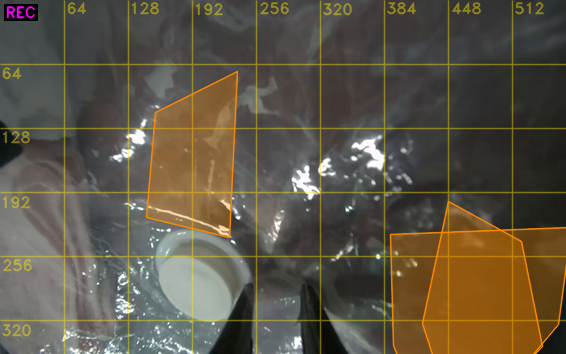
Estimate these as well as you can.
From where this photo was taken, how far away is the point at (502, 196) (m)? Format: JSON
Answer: {"answer_m": 0.061}
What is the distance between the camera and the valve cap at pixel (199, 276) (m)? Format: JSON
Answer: {"answer_m": 0.110}
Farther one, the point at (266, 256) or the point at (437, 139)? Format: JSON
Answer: {"answer": "point at (266, 256)"}
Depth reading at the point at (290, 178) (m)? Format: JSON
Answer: {"answer_m": 0.086}
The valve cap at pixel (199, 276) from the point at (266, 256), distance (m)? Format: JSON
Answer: {"answer_m": 0.042}
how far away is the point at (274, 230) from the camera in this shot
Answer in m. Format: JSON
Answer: {"answer_m": 0.095}
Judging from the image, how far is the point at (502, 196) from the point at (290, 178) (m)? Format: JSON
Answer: {"answer_m": 0.068}
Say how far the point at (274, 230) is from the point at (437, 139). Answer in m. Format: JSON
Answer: {"answer_m": 0.070}
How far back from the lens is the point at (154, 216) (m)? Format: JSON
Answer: {"answer_m": 0.120}
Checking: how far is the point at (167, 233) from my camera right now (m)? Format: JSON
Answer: {"answer_m": 0.120}
